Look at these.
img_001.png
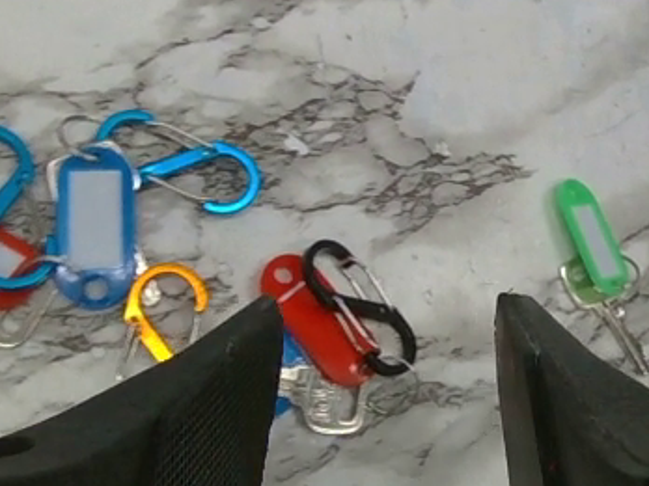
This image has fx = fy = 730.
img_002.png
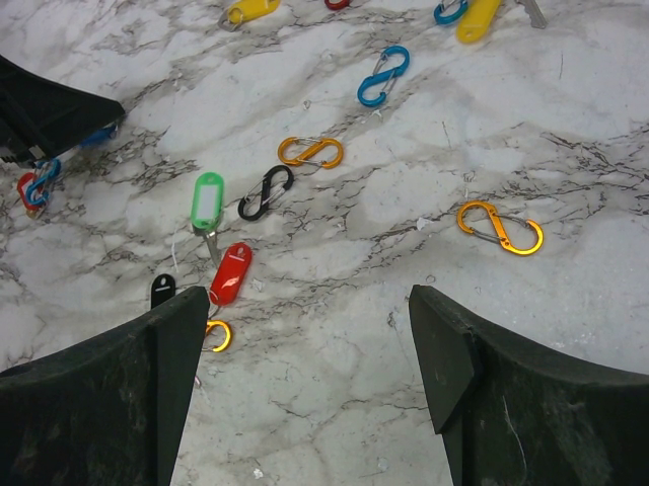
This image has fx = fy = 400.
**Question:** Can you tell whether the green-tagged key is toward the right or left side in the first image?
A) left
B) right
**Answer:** B)

